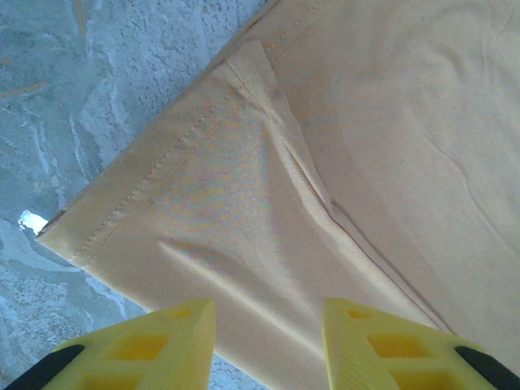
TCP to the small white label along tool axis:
4.0 cm
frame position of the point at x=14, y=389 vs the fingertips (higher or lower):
Lower
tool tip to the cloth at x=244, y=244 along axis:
6.0 cm
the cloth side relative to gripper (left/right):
Left
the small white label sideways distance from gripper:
Left 9.5 cm
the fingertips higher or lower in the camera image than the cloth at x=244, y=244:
Lower
